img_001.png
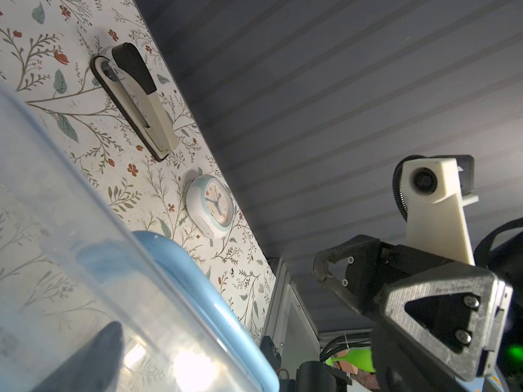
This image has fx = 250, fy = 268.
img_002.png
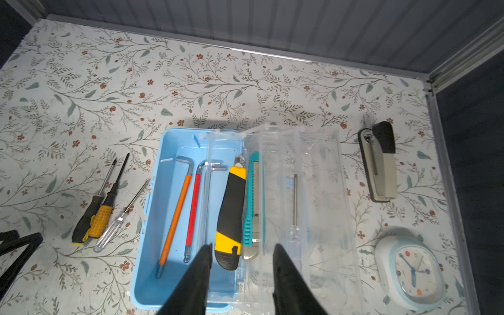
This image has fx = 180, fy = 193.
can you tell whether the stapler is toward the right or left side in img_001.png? left
